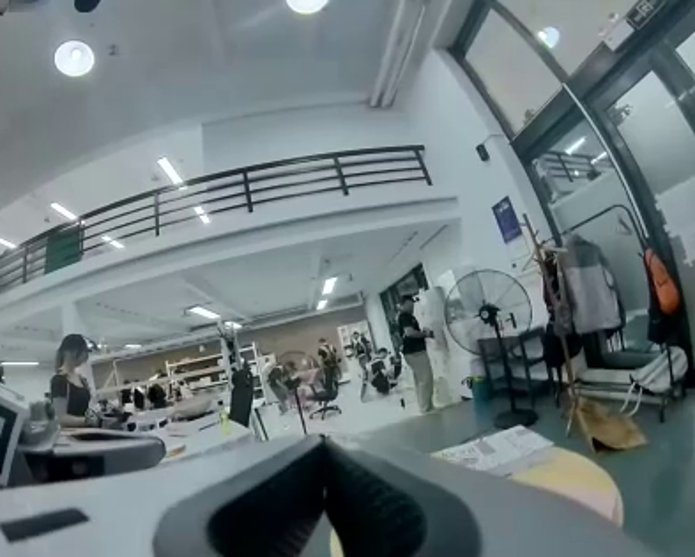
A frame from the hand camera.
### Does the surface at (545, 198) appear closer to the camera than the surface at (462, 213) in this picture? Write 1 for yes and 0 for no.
1

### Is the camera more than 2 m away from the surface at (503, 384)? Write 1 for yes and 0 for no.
1

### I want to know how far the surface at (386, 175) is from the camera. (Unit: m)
3.92 m

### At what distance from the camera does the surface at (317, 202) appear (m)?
3.22 m

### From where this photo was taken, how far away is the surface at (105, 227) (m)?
2.92 m

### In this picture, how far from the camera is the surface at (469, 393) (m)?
3.19 m

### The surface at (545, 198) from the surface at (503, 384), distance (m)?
2.25 m

